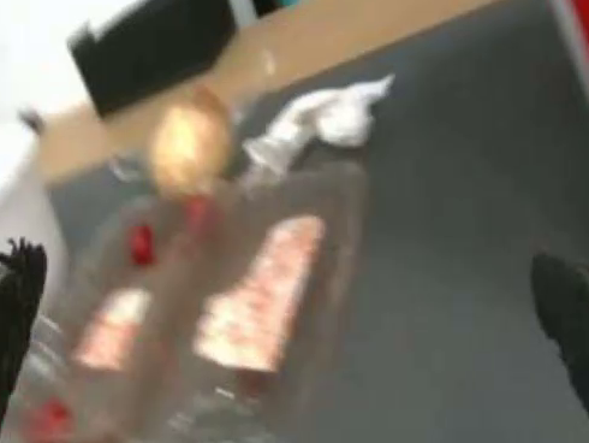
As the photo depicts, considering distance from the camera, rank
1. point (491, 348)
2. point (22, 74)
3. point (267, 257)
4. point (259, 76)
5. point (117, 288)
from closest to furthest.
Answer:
1. point (491, 348)
2. point (267, 257)
3. point (117, 288)
4. point (259, 76)
5. point (22, 74)

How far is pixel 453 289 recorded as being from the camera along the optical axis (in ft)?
1.007

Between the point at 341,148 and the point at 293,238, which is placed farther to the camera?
the point at 341,148

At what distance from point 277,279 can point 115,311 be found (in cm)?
13.4

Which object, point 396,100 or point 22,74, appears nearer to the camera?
point 396,100

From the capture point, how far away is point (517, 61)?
452 mm

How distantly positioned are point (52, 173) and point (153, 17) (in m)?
0.214

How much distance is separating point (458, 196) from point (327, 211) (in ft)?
0.294

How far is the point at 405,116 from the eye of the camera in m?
0.462

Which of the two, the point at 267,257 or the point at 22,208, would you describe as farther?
the point at 22,208

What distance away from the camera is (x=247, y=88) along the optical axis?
68.2 centimetres

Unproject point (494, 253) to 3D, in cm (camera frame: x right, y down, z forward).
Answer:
(10.3, 1.3, 31.3)

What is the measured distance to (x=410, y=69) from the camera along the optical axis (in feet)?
1.697

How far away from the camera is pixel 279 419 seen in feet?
0.965

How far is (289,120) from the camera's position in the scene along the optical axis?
47.5 centimetres

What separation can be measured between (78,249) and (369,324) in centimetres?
35.5

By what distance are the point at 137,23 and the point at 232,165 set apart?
0.358m

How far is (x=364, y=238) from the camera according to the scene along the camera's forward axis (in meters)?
0.371

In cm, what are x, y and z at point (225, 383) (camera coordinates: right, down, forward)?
(-4.0, 6.9, 32.8)

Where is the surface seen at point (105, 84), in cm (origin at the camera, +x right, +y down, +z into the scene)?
(-28.2, -15.2, 85.5)

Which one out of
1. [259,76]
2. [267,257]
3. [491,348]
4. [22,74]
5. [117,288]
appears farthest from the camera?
[22,74]

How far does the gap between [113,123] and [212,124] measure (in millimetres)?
382

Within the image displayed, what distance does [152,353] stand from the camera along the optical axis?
36.2cm
